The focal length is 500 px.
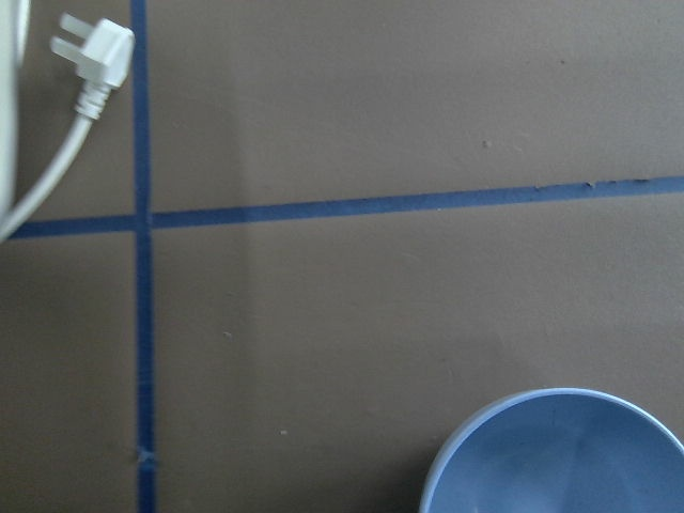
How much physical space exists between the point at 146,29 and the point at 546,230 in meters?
0.27

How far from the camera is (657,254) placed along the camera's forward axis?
0.29m

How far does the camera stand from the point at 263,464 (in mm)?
276

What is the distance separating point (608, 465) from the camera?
265 millimetres

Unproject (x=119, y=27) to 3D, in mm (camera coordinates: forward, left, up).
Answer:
(275, 124, 129)

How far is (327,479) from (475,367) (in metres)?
0.10

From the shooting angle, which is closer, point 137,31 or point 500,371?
point 500,371

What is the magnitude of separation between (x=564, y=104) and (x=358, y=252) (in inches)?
6.10

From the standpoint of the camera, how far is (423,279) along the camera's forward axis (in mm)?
288

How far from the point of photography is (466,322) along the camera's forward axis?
286mm

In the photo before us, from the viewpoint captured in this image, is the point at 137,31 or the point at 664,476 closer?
the point at 664,476

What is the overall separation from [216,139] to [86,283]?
113mm

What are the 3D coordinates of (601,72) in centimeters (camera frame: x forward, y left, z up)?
(30.3, -15.9, 11.4)

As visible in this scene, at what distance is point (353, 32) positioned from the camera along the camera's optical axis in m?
0.30

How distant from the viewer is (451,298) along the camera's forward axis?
28.7 centimetres

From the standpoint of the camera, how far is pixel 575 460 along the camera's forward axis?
0.27 meters

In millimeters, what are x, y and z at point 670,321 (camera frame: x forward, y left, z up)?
(287, -191, -36)

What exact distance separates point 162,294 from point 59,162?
97 millimetres

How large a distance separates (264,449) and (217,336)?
0.07m

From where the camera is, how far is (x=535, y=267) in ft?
0.95
